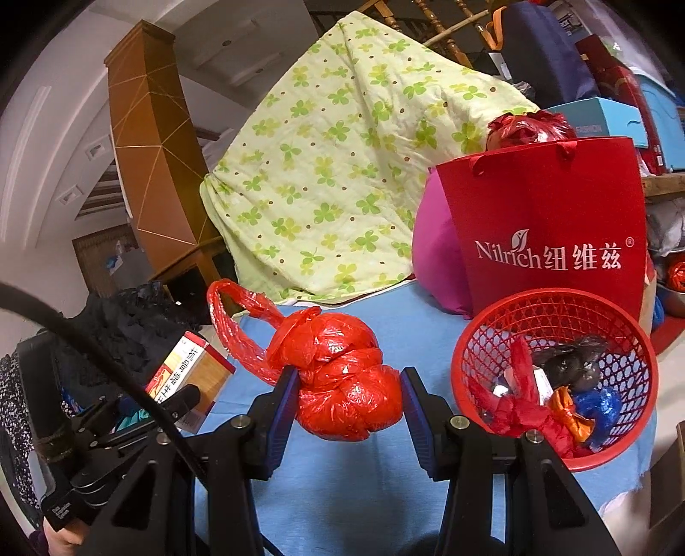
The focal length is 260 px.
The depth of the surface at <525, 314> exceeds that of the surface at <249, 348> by 14.4 centimeters.
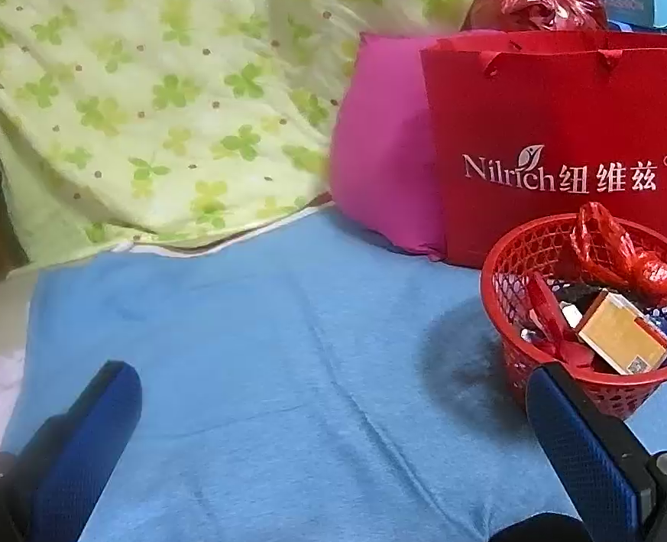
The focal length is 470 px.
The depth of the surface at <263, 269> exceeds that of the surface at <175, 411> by 25.9 centimeters.
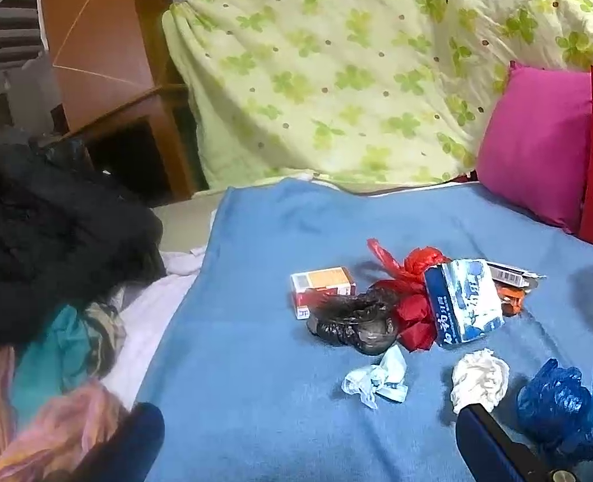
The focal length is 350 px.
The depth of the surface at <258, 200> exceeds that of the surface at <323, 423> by 50.8 centimeters.
